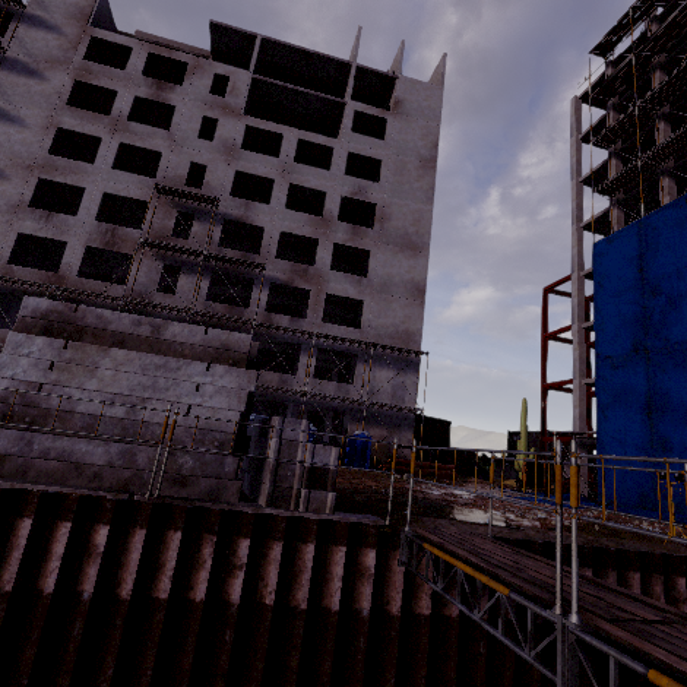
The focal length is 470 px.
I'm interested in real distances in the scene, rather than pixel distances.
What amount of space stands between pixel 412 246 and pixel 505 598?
32.7 m

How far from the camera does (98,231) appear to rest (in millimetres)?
30988

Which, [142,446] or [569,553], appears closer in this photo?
[142,446]

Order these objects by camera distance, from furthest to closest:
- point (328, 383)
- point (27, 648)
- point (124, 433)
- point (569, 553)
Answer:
1. point (328, 383)
2. point (569, 553)
3. point (124, 433)
4. point (27, 648)

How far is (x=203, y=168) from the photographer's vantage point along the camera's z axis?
35.2 m

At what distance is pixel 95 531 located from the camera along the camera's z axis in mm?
7046

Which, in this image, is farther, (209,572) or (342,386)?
(342,386)

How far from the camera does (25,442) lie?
757 cm

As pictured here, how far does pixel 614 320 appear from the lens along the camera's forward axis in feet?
88.8

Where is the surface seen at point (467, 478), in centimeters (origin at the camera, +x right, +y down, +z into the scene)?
(978, 1049, 3741)

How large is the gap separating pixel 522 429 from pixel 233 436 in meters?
29.9

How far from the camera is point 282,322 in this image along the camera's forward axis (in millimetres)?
32469

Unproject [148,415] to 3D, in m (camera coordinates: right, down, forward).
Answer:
(-3.25, 1.18, 8.05)

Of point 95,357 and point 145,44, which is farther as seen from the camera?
point 145,44

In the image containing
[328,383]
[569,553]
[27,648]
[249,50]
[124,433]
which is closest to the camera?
[27,648]

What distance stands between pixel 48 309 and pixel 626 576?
11532 mm

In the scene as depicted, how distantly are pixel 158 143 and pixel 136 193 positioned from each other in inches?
166

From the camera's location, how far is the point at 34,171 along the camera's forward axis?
1213 inches

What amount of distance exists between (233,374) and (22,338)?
3.42 meters

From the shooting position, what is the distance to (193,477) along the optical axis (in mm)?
8029

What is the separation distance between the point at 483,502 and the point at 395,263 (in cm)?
2157

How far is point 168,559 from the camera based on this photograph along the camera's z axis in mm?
7119

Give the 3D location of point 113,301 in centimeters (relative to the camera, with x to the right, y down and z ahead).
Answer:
(-1461, -277, 3015)
